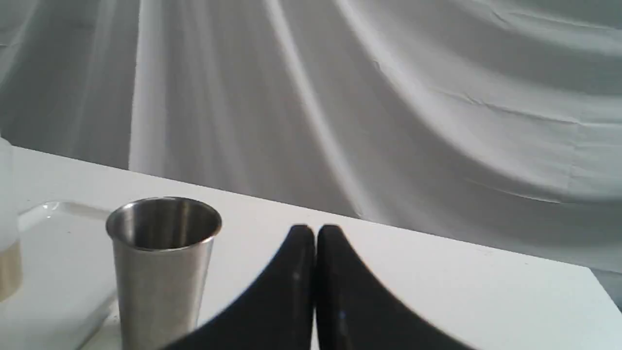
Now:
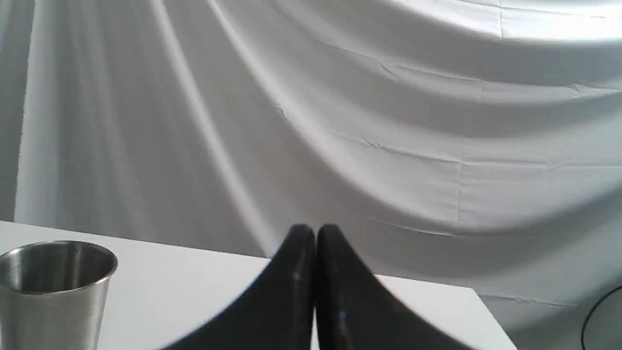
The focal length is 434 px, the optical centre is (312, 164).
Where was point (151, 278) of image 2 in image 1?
[248, 231]
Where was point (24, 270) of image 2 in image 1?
[137, 223]
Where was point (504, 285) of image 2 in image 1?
[616, 259]
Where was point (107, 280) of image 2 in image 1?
[212, 239]
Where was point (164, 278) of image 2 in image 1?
[260, 232]
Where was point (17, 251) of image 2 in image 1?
[131, 205]
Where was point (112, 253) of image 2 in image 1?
[216, 213]
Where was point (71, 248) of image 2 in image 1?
[180, 205]
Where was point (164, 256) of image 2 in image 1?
[259, 210]
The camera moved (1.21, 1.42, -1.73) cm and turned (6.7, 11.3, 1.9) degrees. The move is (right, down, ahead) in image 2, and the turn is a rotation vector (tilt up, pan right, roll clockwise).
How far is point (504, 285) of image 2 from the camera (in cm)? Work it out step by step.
Same point in image 1: (616, 259)
Lens distortion: small
Corrected for the turn = (616, 259) rotated by (-6.7, -11.3, -1.9) degrees = (513, 292)
Disparity in x = 513 - 504 = 9 px, too small to triangulate
Estimated depth ≈ 95.7 cm
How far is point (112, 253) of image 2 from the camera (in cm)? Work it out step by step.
Same point in image 1: (216, 213)
Lens distortion: small
Corrected for the turn = (216, 213) rotated by (-6.7, -11.3, -1.9) degrees = (120, 276)
Disparity in y = 276 - 253 = 23 px
Pixels from centre = 276 - 164 = 112 px
Depth = (focal length × move down - pixels from centre × move ahead) / disparity = (434 × 1.42 - 112 × (-1.73)) / 23 = (616.28 - (-193.76)) / 23 = 810.04 / 23 = 35.2 cm
